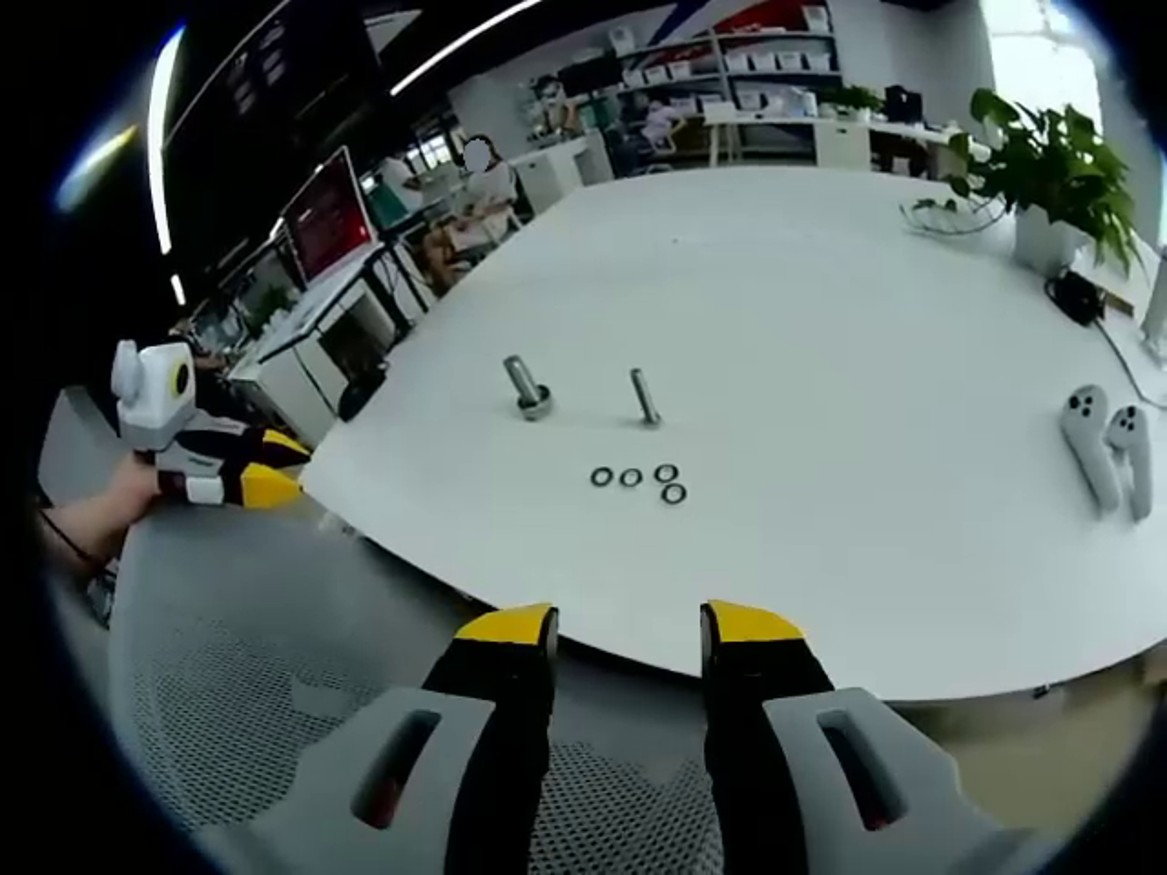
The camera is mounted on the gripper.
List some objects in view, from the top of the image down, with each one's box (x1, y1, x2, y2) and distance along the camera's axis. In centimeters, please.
computer monitor: [281, 146, 376, 283], 56.9 cm
white desk: [303, 168, 1167, 700], 35.7 cm

